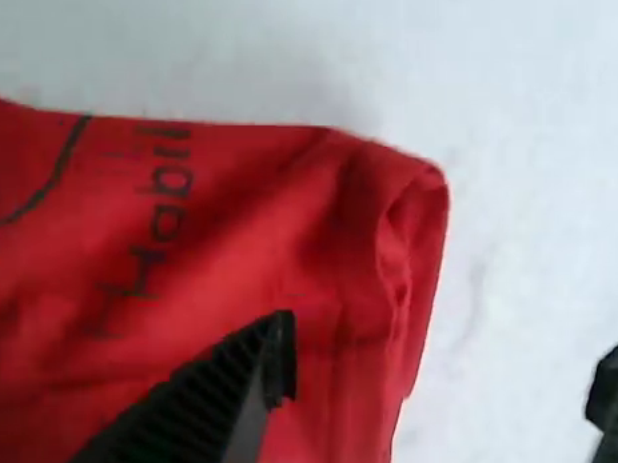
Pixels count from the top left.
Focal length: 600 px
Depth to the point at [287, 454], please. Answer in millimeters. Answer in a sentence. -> I'd estimate 215 mm.
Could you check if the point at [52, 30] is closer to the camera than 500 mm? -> yes
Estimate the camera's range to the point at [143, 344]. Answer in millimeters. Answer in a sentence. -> It's roughly 205 mm from the lens.
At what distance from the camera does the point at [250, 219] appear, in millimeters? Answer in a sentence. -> It's roughly 203 mm from the lens.
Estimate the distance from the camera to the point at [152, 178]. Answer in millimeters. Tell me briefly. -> Looks like 209 mm.
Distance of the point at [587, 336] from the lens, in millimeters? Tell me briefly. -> 229 mm or so.
